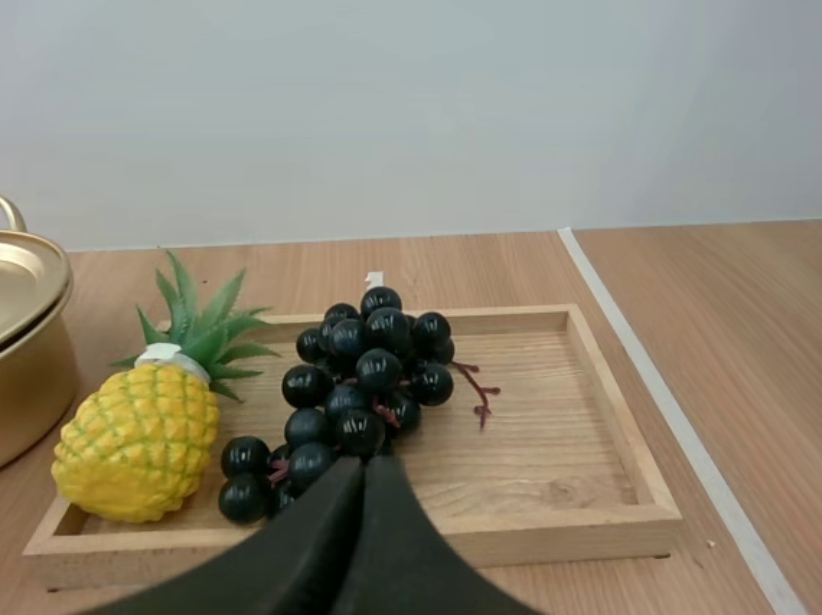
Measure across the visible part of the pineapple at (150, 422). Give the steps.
Physical size: about 13.4 cm
Opposite edges: (96, 513), (241, 272)
Size in pixels = sqrt((241 - 96)^2 + (513 - 272)^2) = 281 px
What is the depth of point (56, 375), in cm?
29.5
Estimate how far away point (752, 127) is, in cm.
44.7
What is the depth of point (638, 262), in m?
0.44
